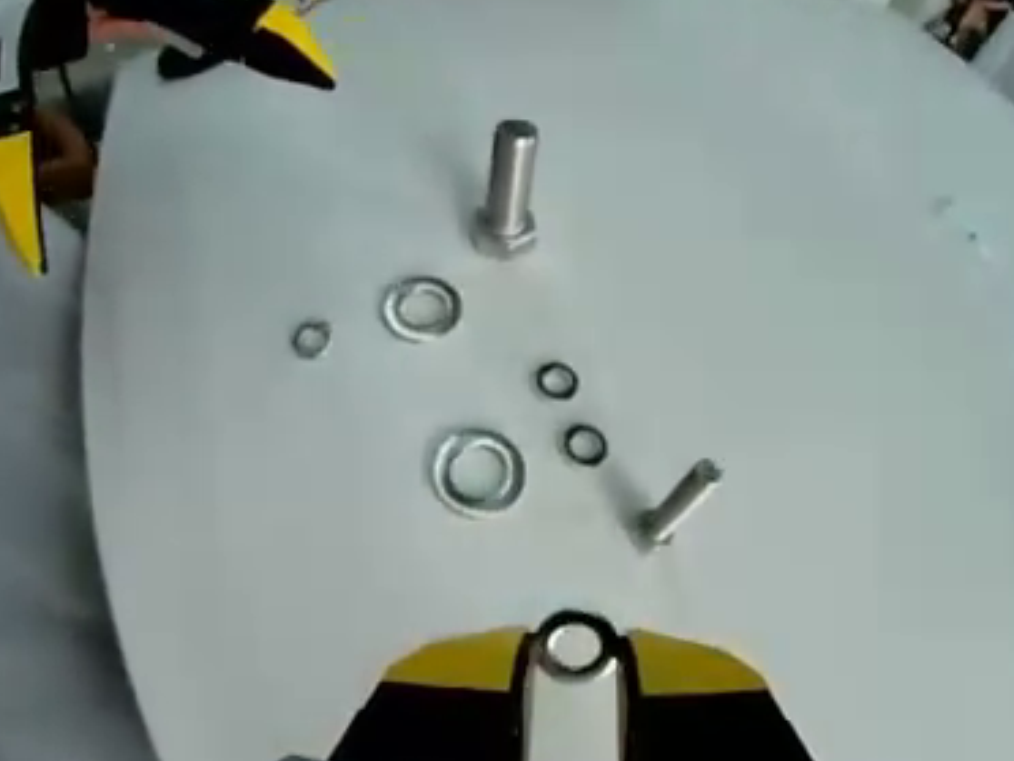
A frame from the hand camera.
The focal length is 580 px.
Could you estimate how far the large bolt at pixel x=502, y=233 is from the camera (meters)? Digits only.
=> 0.265
Can the hand, opened 0.058 m, get around the small silver washer at pixel x=470, y=505? Answer yes or no.
=> Yes.
What's the distance to the small silver washer at pixel x=470, y=505 from the camera position (meters)? Digits only.
=> 0.207
What's the as-the-crow-flies distance from the large bolt at pixel x=502, y=233 to the small silver washer at pixel x=470, y=505 (meters)? Digits only.
=> 0.129
